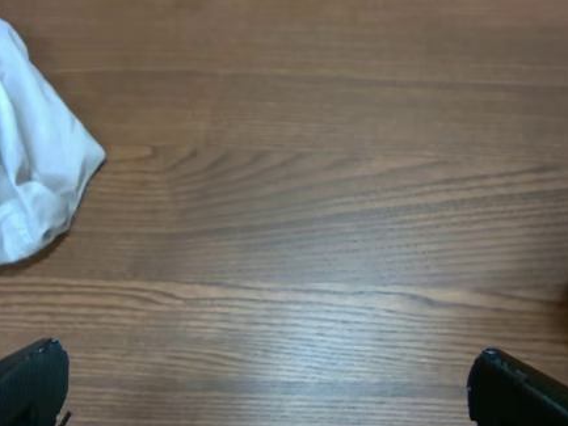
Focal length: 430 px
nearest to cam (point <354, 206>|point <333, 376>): Point <333, 376>
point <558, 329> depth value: 34.0 centimeters
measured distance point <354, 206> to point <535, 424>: 29.9 centimeters
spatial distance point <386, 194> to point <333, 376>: 16.0 centimeters
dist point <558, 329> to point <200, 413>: 28.3 centimeters
